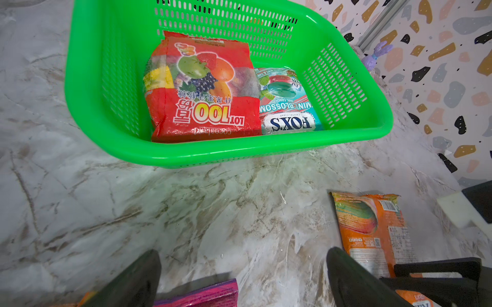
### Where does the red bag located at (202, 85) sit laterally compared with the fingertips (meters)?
0.047 metres to the left

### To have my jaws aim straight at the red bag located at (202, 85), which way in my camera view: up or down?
up

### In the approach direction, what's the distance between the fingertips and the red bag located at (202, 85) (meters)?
about 0.154 metres

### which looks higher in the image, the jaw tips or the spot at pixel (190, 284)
the jaw tips

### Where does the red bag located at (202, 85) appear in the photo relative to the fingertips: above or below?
above

